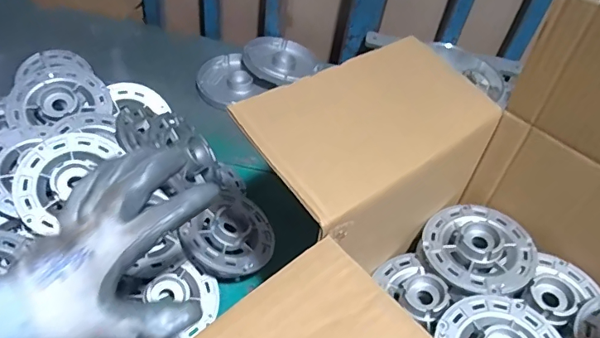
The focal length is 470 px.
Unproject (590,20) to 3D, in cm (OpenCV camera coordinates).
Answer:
(22.9, -11.7, 36.5)

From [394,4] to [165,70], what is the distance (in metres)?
0.41

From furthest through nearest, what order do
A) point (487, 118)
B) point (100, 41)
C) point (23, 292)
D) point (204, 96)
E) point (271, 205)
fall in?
point (100, 41) → point (204, 96) → point (271, 205) → point (487, 118) → point (23, 292)

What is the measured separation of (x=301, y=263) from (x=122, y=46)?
0.67m

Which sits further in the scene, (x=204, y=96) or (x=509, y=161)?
(x=204, y=96)

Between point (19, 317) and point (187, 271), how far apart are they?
0.23 metres

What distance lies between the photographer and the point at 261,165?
2.256 feet

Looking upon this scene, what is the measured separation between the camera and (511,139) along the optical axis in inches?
18.46

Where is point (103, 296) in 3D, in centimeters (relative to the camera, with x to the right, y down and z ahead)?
(-12.8, 8.3, 30.6)

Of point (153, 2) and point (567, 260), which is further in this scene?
point (153, 2)

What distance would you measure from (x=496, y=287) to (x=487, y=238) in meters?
0.05

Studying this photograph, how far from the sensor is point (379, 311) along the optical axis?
0.29 metres

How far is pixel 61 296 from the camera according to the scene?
296 mm

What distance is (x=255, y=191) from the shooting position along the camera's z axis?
0.65 metres

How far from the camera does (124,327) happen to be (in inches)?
12.13

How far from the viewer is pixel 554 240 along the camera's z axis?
0.48 metres

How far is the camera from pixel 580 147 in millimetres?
421

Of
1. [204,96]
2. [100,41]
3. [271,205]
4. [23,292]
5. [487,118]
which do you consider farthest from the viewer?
[100,41]

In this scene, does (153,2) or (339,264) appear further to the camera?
(153,2)

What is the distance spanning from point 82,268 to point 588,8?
416 millimetres

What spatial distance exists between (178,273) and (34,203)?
15.8 cm

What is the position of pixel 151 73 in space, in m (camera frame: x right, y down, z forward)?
(-0.252, -0.162, 0.796)

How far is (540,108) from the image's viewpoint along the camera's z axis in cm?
43.1
